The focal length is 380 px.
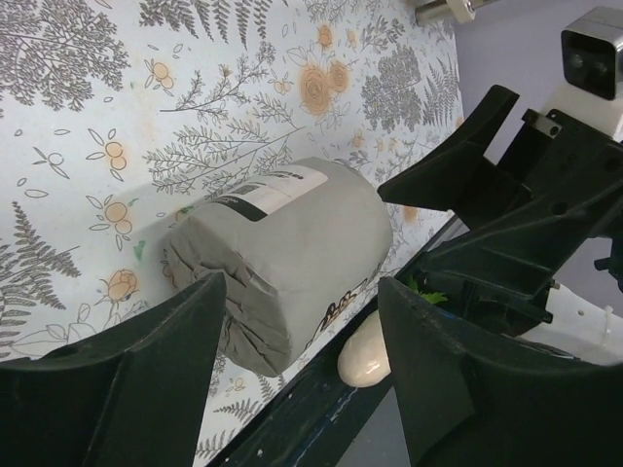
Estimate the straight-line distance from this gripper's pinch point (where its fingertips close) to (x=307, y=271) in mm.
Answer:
49

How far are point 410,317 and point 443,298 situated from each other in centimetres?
41.0

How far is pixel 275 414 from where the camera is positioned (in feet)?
1.106

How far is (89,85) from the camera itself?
0.211 meters

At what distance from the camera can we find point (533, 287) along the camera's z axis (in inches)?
9.43

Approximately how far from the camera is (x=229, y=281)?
0.196 m

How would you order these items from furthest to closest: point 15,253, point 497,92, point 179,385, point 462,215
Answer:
point 462,215
point 497,92
point 15,253
point 179,385

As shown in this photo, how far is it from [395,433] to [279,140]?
1.336ft

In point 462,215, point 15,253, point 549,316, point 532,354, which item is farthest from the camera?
point 549,316

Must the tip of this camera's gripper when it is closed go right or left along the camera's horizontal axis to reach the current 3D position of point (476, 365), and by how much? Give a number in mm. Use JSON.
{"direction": "right", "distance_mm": 32}

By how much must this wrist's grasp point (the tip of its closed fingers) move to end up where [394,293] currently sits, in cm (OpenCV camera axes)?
(3.1, 0.1, -2.4)

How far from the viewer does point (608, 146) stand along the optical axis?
0.674 ft

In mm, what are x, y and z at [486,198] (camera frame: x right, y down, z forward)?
(138, -29, 287)

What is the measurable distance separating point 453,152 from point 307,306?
0.166 m

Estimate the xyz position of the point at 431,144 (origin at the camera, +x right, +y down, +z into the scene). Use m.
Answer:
(0.183, -0.132, 0.544)

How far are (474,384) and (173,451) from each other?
73 mm

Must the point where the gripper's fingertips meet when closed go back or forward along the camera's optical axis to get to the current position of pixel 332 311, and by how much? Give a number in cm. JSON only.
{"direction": "forward", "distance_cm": 6.9}

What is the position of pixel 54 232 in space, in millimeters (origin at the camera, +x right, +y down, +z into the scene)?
(-133, -3, 202)

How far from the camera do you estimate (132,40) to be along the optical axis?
22.8 cm

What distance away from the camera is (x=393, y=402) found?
0.491 metres

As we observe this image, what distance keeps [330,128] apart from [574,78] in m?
0.197

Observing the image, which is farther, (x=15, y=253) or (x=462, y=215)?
(x=462, y=215)

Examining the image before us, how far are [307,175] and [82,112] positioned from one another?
0.433ft

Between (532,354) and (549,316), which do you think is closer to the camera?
(532,354)

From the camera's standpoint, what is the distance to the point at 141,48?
0.231m

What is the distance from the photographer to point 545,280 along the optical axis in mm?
236

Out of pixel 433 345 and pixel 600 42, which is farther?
pixel 600 42
